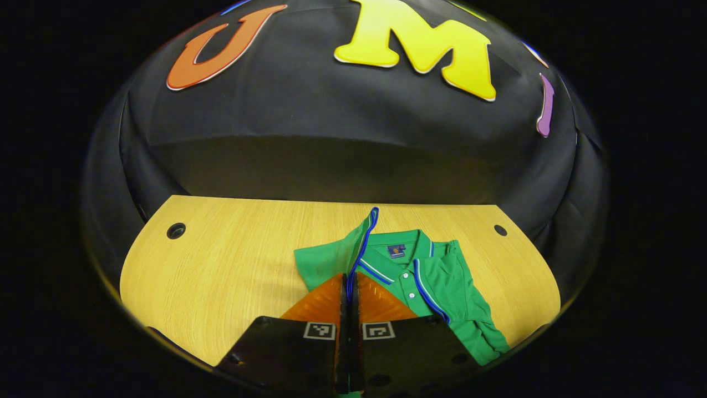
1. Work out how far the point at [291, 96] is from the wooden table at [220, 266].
~33.1 cm
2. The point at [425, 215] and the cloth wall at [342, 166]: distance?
~23.6 cm
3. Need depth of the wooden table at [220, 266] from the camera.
~20.2 cm
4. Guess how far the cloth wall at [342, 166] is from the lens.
~32.3 cm
